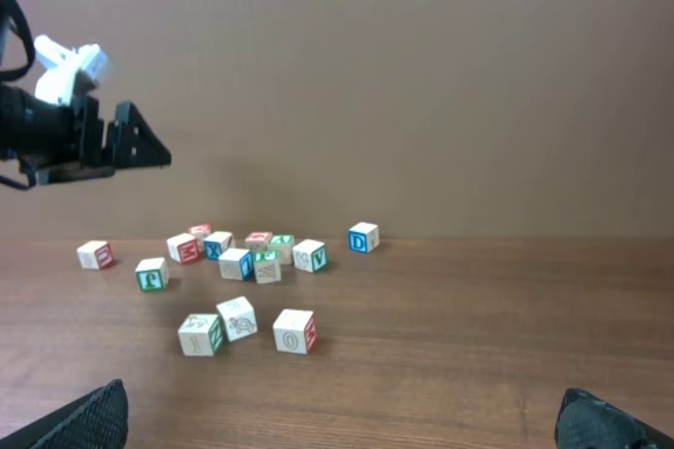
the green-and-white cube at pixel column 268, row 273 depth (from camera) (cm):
54.6
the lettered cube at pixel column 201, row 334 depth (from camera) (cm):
41.1
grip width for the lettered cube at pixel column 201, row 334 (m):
0.040
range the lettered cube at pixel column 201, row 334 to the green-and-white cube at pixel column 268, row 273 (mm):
149
